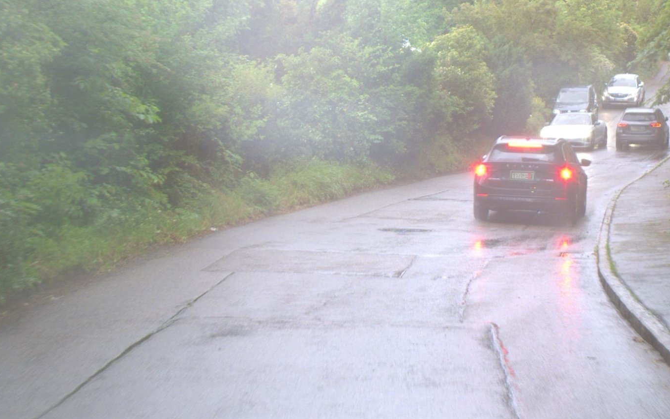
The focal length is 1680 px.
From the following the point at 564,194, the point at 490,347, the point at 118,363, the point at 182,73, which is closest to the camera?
the point at 118,363

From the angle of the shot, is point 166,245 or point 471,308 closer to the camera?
point 471,308

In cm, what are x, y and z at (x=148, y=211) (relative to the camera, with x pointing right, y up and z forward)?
(-249, -3, 2267)

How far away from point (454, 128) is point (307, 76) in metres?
11.4

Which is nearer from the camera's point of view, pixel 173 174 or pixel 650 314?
pixel 650 314

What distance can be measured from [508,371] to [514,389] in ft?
2.58

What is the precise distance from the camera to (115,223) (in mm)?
20396

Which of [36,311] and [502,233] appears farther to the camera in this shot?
[502,233]

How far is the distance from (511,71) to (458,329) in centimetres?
4251

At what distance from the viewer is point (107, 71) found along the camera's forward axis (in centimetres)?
2042

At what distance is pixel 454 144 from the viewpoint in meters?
47.2

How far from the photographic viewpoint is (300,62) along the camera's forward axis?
35153 millimetres

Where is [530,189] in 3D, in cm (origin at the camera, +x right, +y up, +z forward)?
(318, 32, 2728)

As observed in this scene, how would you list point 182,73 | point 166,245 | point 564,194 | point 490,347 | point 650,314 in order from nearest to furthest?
point 490,347 < point 650,314 < point 166,245 < point 182,73 < point 564,194

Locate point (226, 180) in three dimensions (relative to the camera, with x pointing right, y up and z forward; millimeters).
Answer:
(-1758, 468, 27500)

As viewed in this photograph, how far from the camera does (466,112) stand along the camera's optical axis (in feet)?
150

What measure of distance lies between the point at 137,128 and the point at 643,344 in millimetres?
11177

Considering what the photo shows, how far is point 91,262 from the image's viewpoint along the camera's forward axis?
58.2 ft

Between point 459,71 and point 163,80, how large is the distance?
80.9ft

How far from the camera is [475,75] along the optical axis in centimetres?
4862

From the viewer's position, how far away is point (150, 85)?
2427 cm

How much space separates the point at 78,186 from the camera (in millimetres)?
17361

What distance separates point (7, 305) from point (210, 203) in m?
12.2
